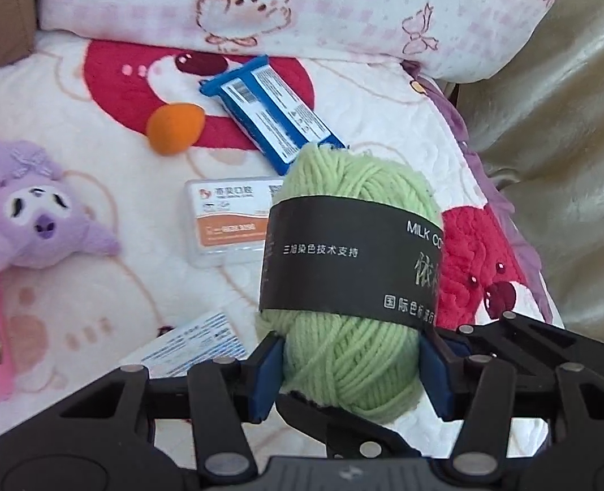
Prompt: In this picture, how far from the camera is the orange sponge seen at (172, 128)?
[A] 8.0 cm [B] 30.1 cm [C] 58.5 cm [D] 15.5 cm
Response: [B] 30.1 cm

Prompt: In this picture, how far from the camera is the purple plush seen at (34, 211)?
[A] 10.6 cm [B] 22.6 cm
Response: [B] 22.6 cm

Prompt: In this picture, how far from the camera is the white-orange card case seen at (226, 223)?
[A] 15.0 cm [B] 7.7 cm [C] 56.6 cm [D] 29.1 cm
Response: [D] 29.1 cm

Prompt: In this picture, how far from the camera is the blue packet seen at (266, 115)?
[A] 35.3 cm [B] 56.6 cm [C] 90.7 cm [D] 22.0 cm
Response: [A] 35.3 cm

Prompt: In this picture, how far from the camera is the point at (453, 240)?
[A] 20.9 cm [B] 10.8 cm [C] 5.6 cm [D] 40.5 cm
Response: [D] 40.5 cm

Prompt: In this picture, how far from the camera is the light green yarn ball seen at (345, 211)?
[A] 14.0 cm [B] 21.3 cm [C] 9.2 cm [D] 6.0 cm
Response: [A] 14.0 cm

